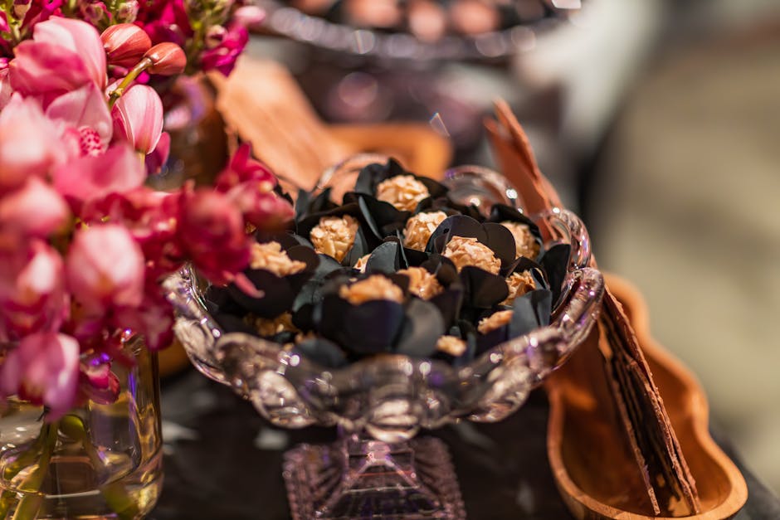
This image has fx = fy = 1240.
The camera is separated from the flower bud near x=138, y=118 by 55 cm.
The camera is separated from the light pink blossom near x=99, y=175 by 49 cm.
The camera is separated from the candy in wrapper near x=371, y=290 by 54 cm.
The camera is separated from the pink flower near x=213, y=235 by 49 cm.
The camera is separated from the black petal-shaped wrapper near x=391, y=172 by 67 cm.
